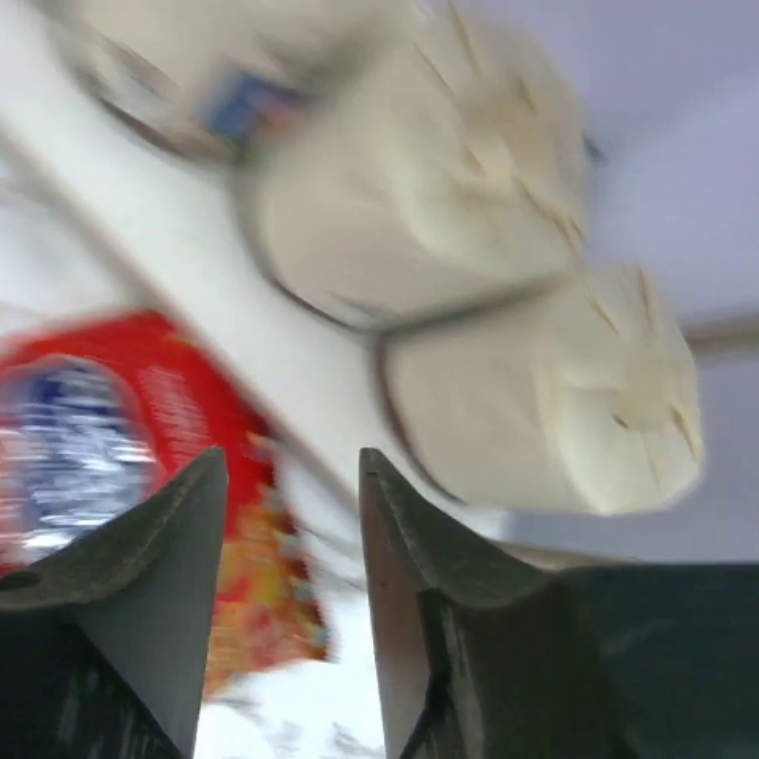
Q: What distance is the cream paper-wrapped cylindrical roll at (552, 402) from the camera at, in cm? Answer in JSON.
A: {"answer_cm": 24.2}
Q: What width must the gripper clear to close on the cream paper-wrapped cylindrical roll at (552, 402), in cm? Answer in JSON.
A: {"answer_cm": 9.0}
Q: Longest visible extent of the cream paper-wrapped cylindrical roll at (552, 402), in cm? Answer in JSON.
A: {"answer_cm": 13.5}
